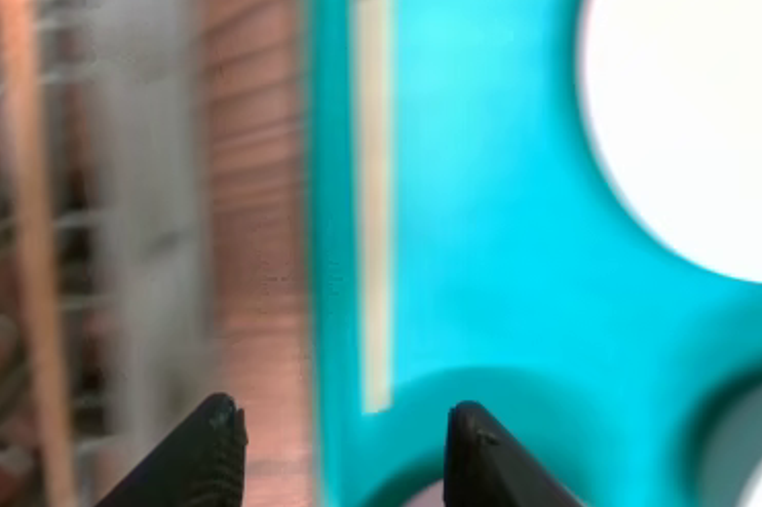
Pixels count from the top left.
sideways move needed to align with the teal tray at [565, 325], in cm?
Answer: 9.4 cm right.
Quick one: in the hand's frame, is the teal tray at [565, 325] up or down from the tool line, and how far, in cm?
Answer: 10.4 cm down.
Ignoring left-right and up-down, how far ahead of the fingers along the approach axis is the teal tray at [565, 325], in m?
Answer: Approx. 0.160 m.
